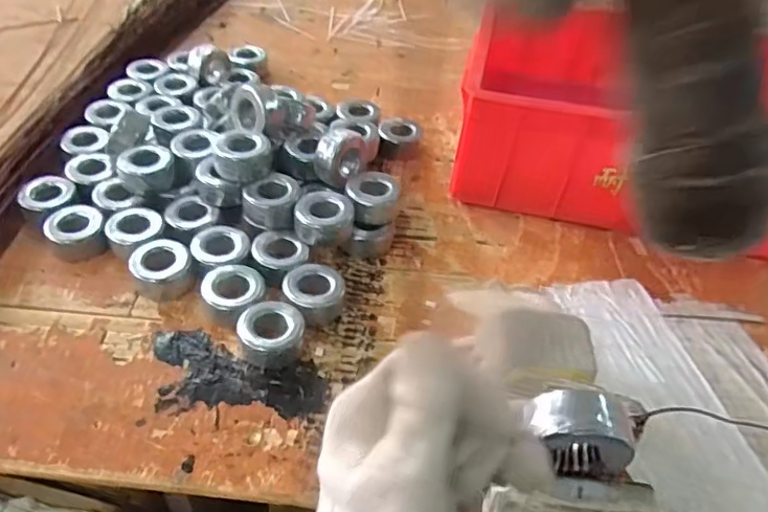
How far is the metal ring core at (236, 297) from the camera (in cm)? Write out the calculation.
Opposite edges: (209, 313), (257, 271)
Physical span ~ 6.5 cm
Apparent span = sqrt((257 - 209)**2 + (313 - 271)**2) = 64 px
Focal length ~ 580 px
Depth = focal length * physical span / apparent span = 580 * 6.5 / 64 = 58.9 cm
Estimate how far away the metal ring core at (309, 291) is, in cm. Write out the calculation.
Opposite edges: (281, 289), (346, 289)
Physical span ~ 6.5 cm
Apparent span = 346 - 281 = 65 px
Depth = focal length * physical span / apparent span = 580 * 6.5 / 65 = 58.0 cm
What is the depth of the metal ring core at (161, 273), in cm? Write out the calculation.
Opposite edges: (128, 270), (194, 270)
Physical span ~ 6.9 cm
Apparent span = 194 - 128 = 66 px
Depth = focal length * physical span / apparent span = 580 * 6.9 / 66 = 60.6 cm
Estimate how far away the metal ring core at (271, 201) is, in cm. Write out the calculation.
Opposite edges: (241, 194), (302, 194)
Physical span ~ 6.6 cm
Apparent span = 302 - 241 = 61 px
Depth = focal length * physical span / apparent span = 580 * 6.6 / 61 = 62.8 cm
